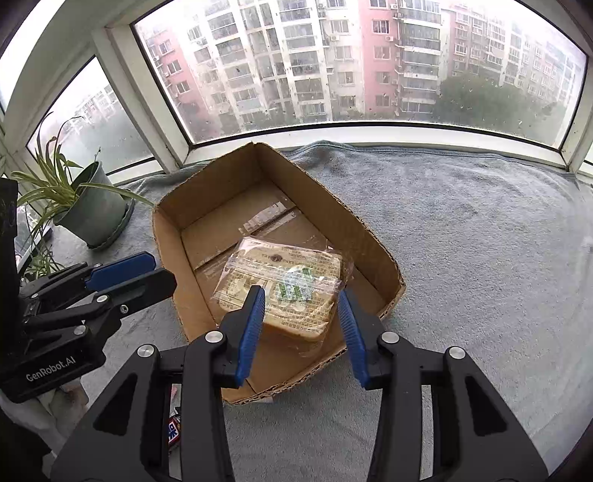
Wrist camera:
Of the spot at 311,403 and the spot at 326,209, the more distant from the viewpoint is the spot at 326,209.
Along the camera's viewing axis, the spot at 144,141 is 30.9 cm out.
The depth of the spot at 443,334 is 17.8 cm.
